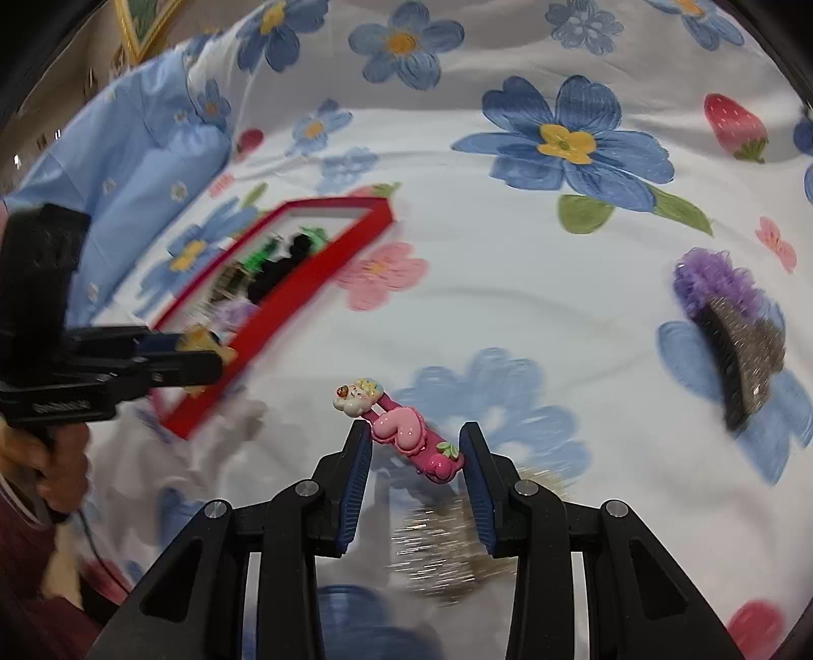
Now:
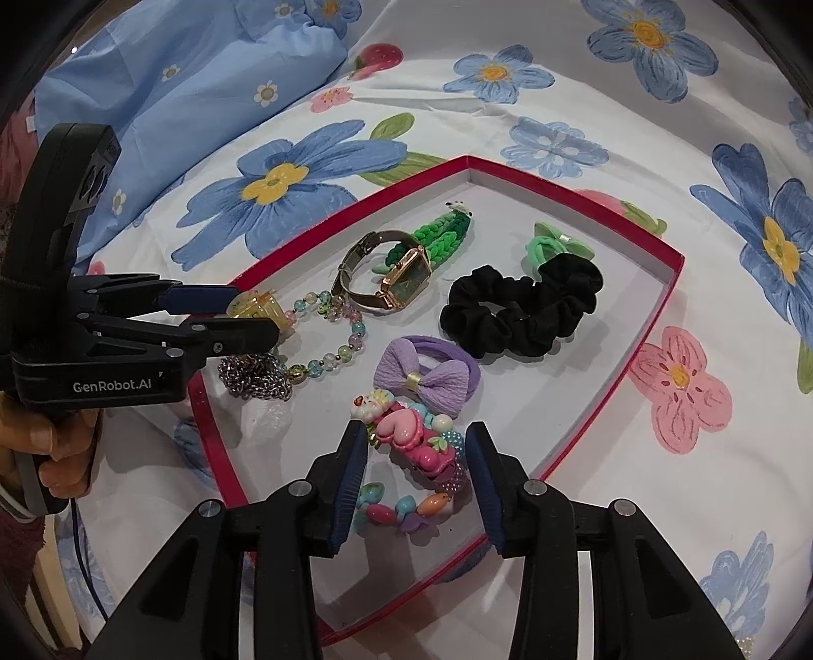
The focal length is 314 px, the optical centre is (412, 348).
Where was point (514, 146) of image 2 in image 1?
[322, 180]
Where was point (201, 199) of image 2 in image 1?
[147, 277]
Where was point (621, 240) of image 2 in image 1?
[359, 211]
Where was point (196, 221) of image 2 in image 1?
[147, 292]
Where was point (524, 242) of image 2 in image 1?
hidden
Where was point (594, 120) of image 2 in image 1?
[378, 133]
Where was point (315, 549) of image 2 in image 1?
on the gripper
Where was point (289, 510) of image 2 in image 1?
on the gripper
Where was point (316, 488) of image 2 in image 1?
on the gripper
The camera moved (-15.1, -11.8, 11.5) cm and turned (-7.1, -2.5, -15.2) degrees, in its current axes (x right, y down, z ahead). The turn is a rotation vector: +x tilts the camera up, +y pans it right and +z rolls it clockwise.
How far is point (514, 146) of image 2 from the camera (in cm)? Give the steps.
In image 1: (322, 180)
Lens distortion: too large to triangulate
Depth ≈ 27.4 cm
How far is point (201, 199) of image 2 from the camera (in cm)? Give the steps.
In image 1: (147, 277)
Lens distortion: too large to triangulate
Depth ≈ 30.8 cm
